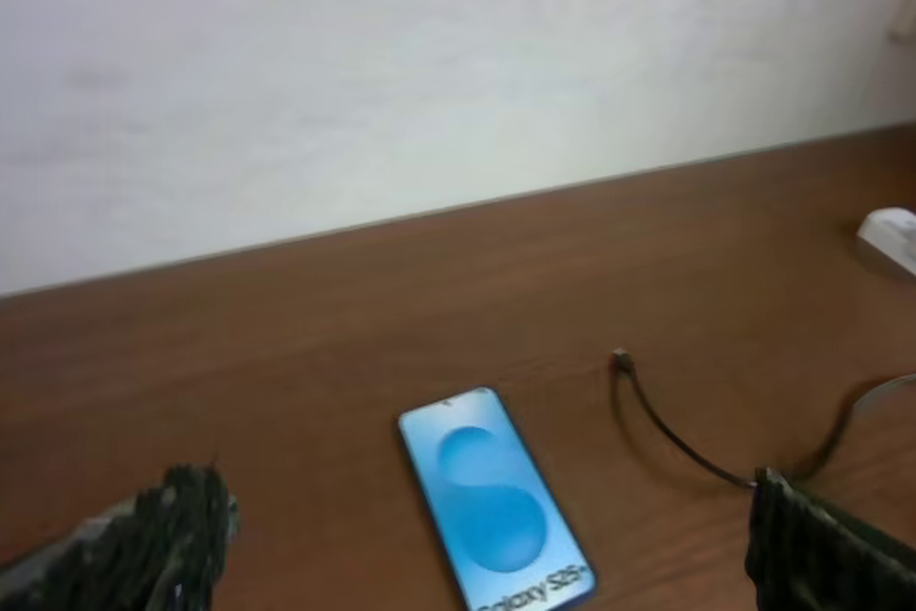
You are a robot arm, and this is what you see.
- Operator question: how far should I jog the arm left/right and up/down to center on the phone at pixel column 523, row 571 in cm?
- The alignment correction needed for the phone in the gripper frame is 1.4 centimetres right and 20.9 centimetres down.
- In the approach direction, what's the distance between the fingertips and the phone in cm?
- Along where the gripper points, the separation between its tips and the phone is 15.0 centimetres.
